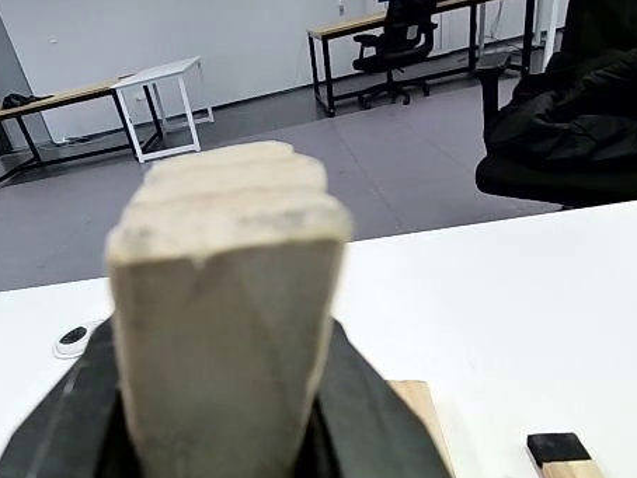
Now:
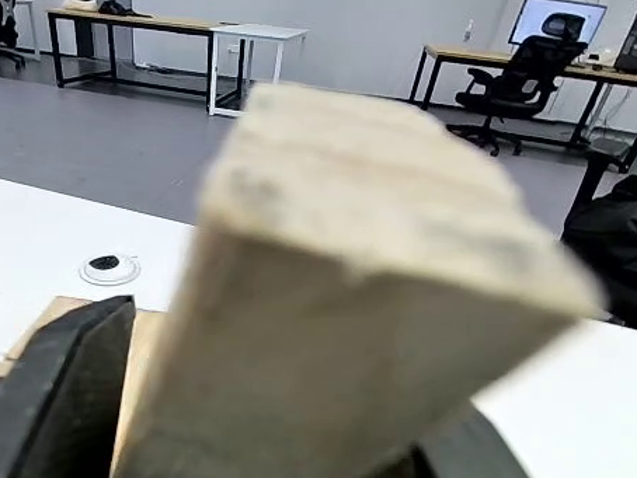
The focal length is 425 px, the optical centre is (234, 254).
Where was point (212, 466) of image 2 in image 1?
moved
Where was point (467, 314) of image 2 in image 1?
moved
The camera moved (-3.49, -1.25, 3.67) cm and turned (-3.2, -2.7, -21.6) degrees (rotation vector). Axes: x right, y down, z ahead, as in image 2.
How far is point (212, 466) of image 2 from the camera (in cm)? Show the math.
In image 1: it moved, so can't triangulate
Estimated depth ≈ 6.2 cm
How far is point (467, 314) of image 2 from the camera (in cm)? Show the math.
In image 1: it moved, so can't triangulate
Estimated depth ≈ 4.5 cm
